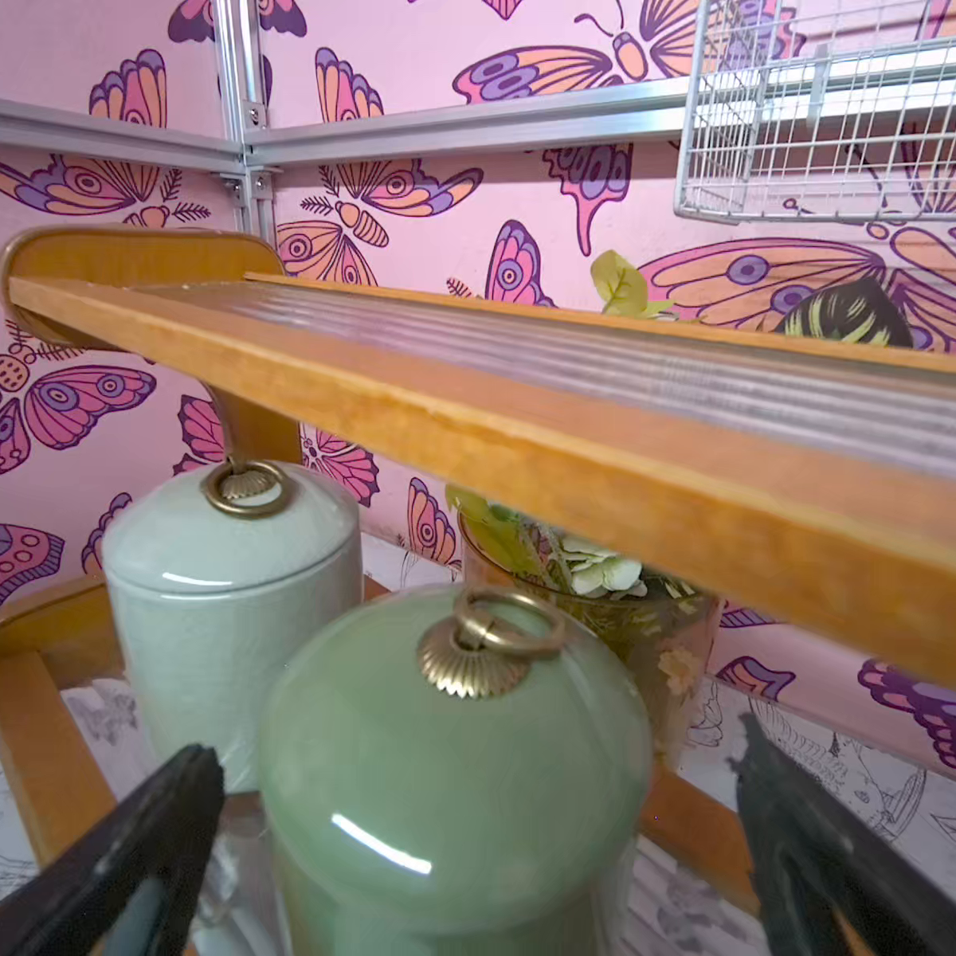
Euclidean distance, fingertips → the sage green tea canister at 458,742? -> Something like 0.8 cm.
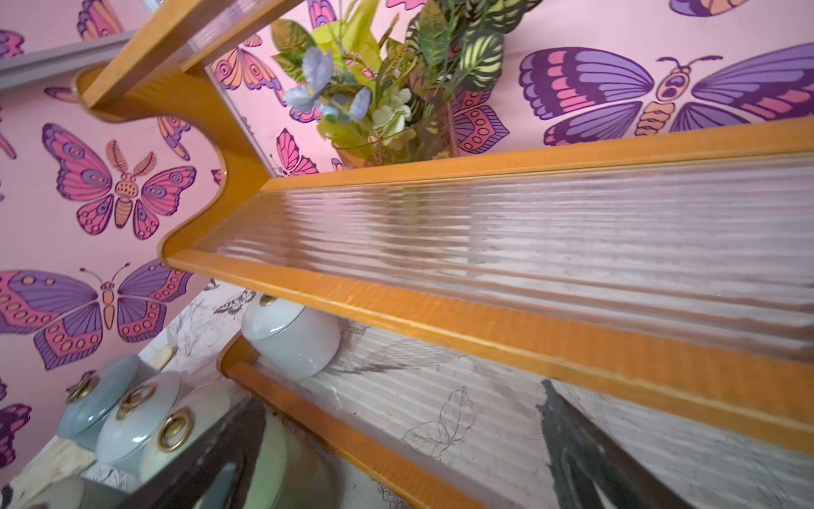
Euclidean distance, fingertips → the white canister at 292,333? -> Something like 20.1 cm.
